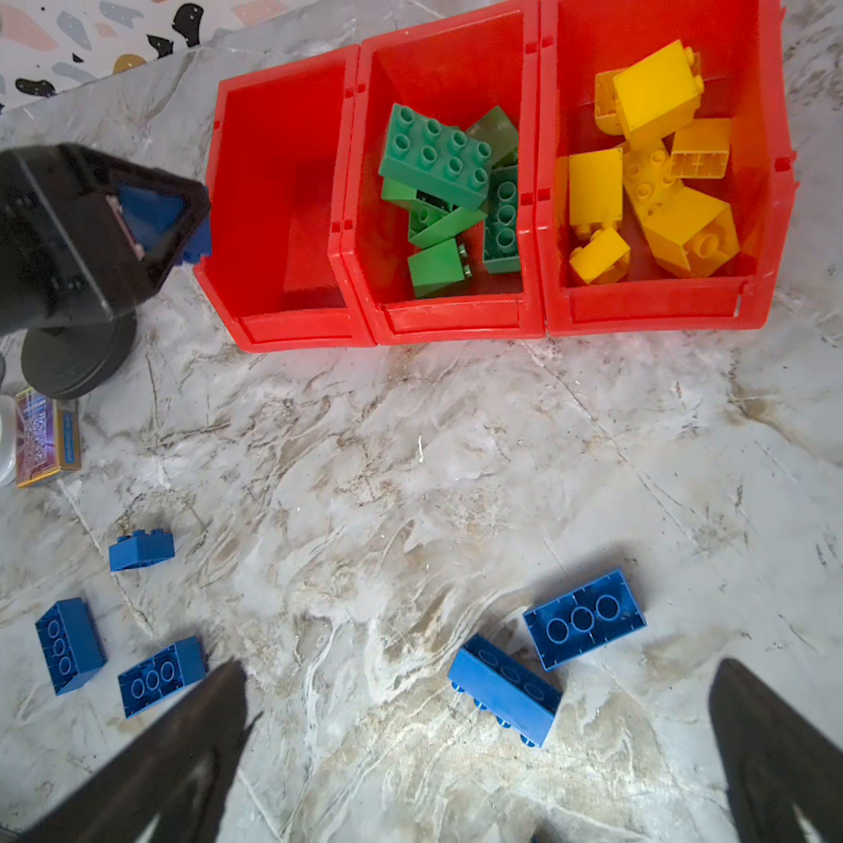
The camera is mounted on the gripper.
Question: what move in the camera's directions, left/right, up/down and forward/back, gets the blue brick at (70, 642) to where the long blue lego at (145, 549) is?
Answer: 7.3 cm to the right / 7.6 cm up / 1.4 cm back

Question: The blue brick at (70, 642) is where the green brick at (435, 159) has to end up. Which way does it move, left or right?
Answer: left

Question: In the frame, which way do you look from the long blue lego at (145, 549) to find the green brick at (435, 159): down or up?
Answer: up

